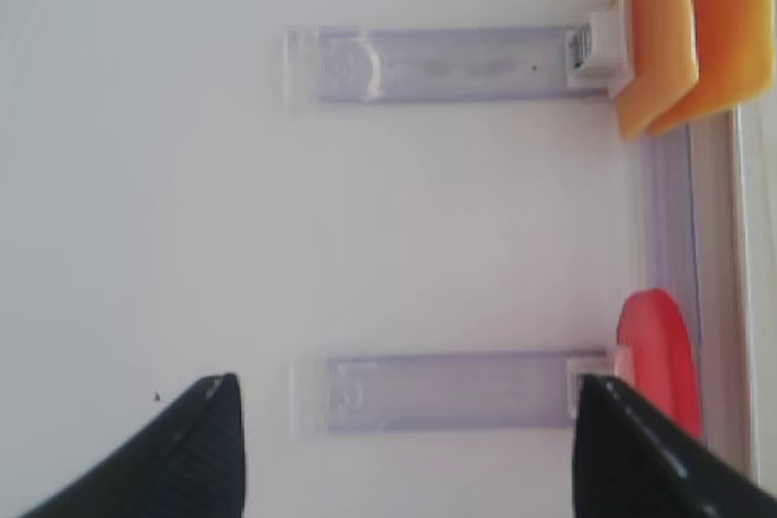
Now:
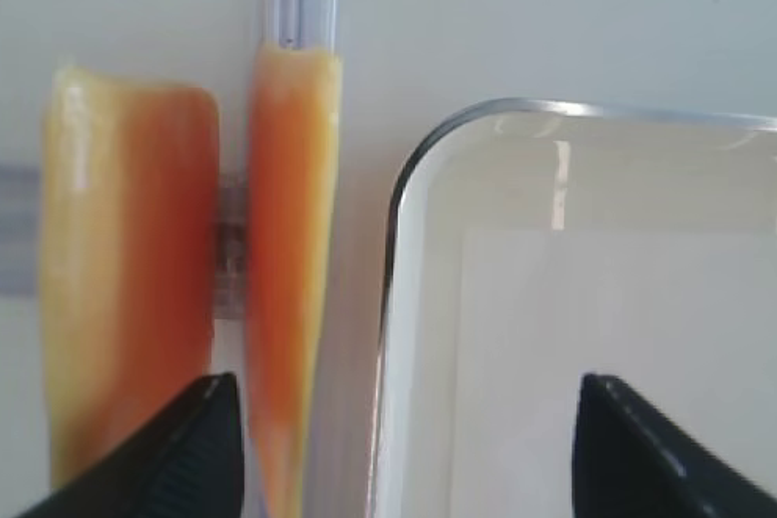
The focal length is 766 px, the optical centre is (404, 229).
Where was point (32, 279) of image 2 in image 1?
[505, 89]
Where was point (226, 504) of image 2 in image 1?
on the gripper
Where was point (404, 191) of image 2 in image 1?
hidden
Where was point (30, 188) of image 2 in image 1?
[505, 37]
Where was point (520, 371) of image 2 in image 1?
out of view
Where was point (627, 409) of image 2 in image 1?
on the gripper
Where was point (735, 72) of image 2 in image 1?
out of view
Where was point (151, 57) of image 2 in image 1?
out of view
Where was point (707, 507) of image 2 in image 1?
on the gripper
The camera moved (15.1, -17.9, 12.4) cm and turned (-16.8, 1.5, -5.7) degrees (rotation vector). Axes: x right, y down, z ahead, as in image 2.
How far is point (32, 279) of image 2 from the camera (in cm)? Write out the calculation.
In image 1: (505, 89)
Lens distortion: small
Corrected for the turn = (505, 89) rotated by (16.8, -1.5, 5.7) degrees = (521, -151)
Parallax in x = 521 - 32 = 489 px
Pixels from centre = 521 - 404 = 117 px
Depth = (focal length · move right - pixels from centre · move ahead) / parallax = (766 · 15.1 - 117 · 12.4) / 489 = (11566.6 - 1450.8) / 489 = 10115.8 / 489 = 20.7 cm
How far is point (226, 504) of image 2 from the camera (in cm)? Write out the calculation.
In image 1: it moves with the camera, so can't triangulate
Estimated depth ≈ 11.0 cm
